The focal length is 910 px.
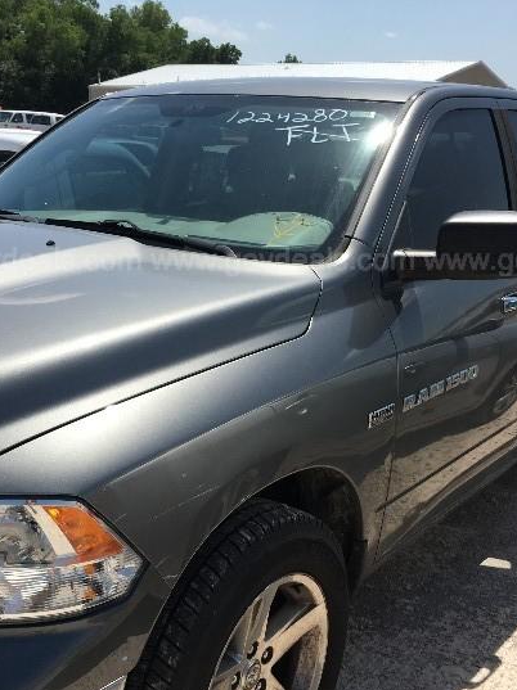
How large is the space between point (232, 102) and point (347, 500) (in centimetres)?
145

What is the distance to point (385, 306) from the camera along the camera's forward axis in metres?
2.46

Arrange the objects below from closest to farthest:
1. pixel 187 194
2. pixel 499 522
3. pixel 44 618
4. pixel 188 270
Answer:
1. pixel 44 618
2. pixel 188 270
3. pixel 187 194
4. pixel 499 522

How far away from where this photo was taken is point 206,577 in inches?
72.1

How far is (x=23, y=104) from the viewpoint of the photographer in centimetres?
7619

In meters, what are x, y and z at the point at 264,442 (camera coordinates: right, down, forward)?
(0.01, 0.21, 1.94)

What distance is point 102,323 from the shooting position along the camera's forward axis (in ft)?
6.54

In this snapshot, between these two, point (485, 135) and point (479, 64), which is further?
point (479, 64)

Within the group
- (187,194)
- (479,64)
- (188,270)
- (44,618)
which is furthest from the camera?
(479,64)

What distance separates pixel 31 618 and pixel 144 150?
74.4 inches

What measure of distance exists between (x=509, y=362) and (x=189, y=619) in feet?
5.56

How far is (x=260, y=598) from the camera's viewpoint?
1987 millimetres

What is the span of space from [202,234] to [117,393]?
937mm

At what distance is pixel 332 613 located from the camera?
2286 mm

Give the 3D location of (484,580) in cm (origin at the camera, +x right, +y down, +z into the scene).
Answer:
(89, 93, 355)

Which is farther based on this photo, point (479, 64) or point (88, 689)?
point (479, 64)

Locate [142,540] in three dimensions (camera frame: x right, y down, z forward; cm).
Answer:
(-22, 36, 167)

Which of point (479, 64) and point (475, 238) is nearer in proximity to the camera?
point (475, 238)

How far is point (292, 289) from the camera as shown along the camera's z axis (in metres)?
2.25

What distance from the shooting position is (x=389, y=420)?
2.40 metres

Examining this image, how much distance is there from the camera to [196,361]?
6.41ft

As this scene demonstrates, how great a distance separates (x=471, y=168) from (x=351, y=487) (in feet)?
4.33

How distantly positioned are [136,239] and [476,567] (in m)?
2.01
